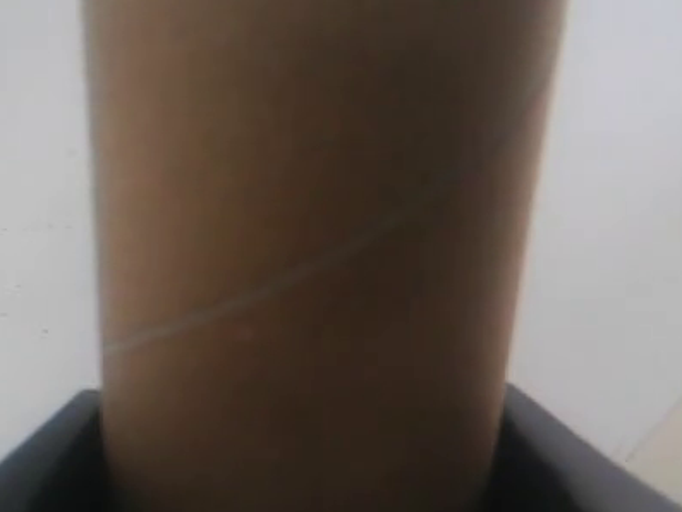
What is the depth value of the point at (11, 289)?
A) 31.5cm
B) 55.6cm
B
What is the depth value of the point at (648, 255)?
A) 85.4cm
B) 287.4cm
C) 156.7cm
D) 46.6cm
A
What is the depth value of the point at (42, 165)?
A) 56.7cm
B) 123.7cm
A
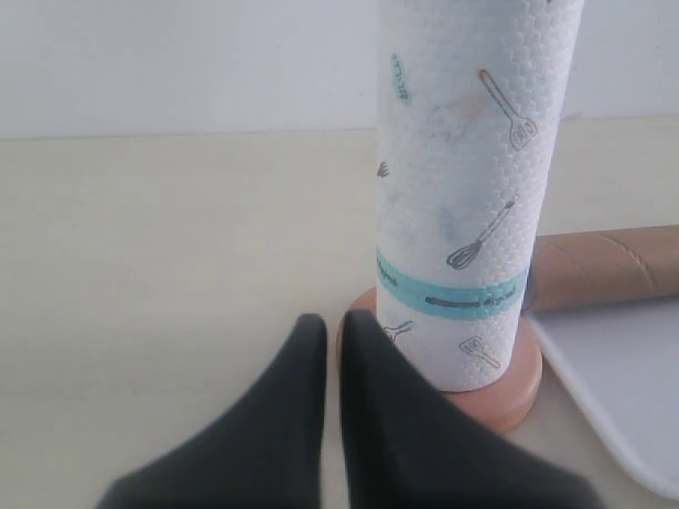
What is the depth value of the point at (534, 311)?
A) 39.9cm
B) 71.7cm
A
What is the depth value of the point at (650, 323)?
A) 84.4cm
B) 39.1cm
B
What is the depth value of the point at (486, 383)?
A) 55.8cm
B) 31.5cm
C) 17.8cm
B
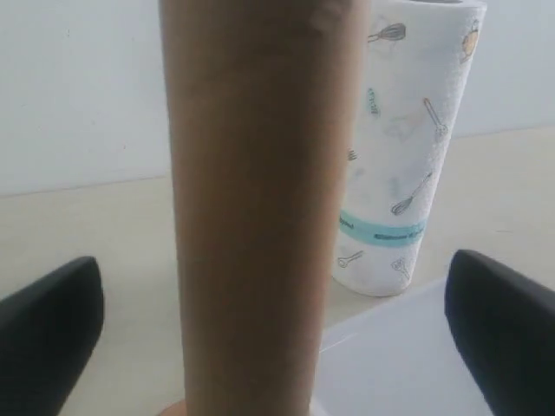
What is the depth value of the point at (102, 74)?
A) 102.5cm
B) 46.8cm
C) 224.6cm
B
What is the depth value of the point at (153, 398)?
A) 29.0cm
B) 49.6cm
A
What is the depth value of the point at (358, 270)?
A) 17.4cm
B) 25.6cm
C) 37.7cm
C
